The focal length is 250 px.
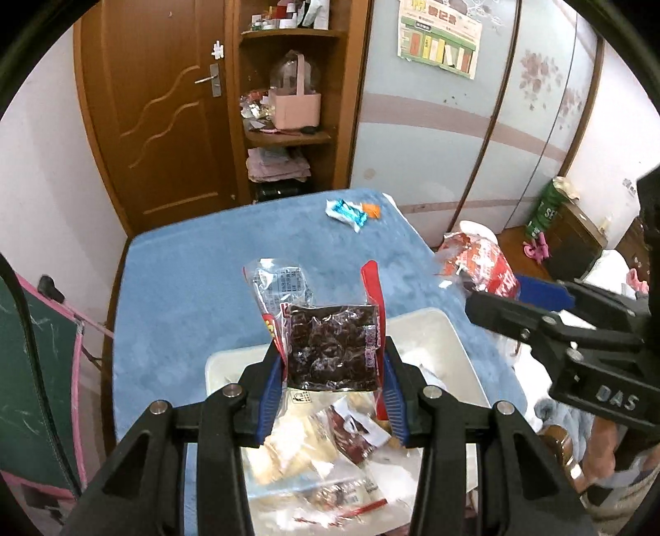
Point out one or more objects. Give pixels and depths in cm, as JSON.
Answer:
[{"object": "printed label", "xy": [281, 289], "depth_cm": 12.1}, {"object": "blue-covered counter", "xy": [186, 289], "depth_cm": 42.0}, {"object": "blue-and-white candy wrapper", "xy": [347, 212], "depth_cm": 54.6}, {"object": "white tray", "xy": [437, 342], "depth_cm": 34.1}, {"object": "red strip", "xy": [373, 289], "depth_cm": 11.6}]

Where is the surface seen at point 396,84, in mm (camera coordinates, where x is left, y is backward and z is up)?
(-239, -668, 680)

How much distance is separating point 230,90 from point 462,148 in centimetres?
118.7

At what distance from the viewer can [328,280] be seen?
45.8cm

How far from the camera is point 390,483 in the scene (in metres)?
0.249

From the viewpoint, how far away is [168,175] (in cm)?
119.7

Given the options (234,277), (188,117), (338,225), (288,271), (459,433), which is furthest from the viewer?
(188,117)

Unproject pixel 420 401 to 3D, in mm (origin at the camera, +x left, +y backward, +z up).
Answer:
(-31, -74, -41)

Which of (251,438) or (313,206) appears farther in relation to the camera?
(313,206)

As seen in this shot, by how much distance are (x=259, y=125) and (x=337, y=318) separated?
1059 mm

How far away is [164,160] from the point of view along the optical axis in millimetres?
1110

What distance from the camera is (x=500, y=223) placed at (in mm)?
1633

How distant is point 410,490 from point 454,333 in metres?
0.229

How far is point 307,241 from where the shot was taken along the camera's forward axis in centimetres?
51.7

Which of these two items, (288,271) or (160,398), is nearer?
(288,271)

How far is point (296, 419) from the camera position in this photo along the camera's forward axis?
0.245 metres

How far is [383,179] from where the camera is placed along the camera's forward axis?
1003 millimetres

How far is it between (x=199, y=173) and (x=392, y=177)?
3.593 ft
